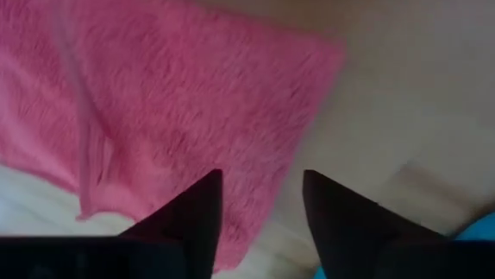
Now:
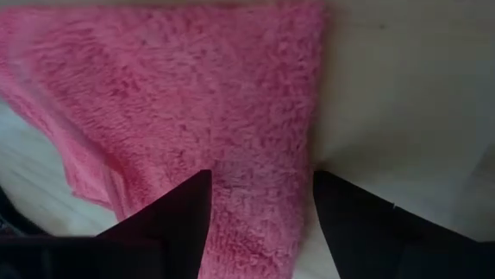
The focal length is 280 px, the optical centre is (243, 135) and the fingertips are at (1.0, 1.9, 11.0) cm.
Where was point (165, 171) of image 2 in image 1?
[159, 148]
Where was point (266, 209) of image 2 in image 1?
[257, 189]
